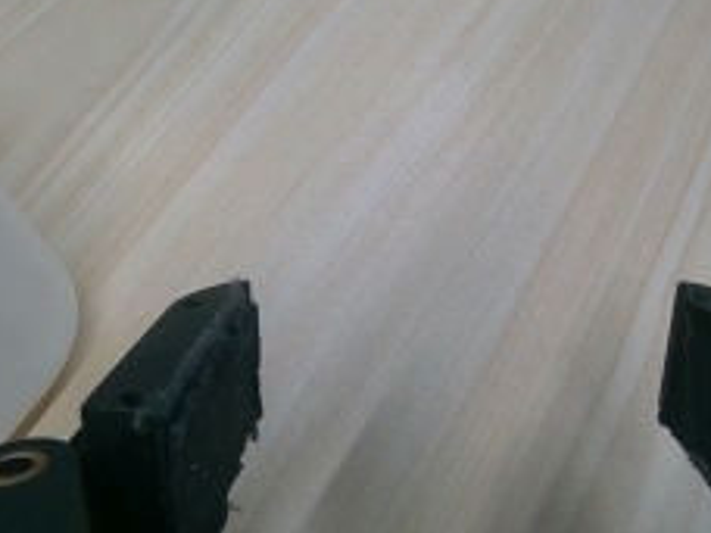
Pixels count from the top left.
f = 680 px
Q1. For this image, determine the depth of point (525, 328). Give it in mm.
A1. It's 138 mm away.

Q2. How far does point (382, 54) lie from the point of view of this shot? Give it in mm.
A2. 179 mm, roughly.

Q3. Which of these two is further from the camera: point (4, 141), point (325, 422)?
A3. Point (4, 141) lies farther out.

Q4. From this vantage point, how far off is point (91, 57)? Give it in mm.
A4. It's roughly 192 mm from the lens.

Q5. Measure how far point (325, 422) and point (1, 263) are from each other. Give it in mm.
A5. The distance is about 64 mm.

